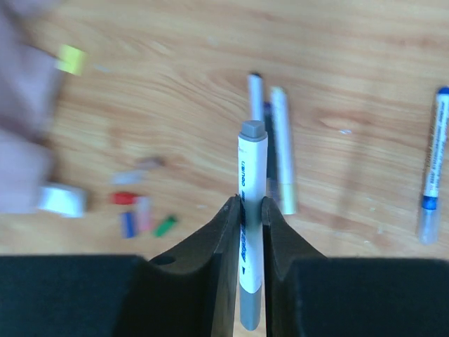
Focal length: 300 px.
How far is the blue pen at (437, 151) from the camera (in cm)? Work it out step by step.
Actual size ≈ 13.7 cm
Edge pixels: (426, 244), (445, 86)
Apparent size = √((445 − 426)² + (244 − 86)²) = 159 px
Depth = focal length × actual size / apparent size = 300 × 13.7 / 159 = 25.8 cm
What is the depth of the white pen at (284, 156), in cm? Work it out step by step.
Actual size ≈ 12.2 cm
Edge pixels: (278, 87), (289, 213)
Apparent size = √((289 − 278)² + (213 − 87)²) = 126 px
Depth = focal length × actual size / apparent size = 300 × 12.2 / 126 = 29.0 cm
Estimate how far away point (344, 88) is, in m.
0.280
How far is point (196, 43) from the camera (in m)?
0.319
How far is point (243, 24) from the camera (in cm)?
30.3
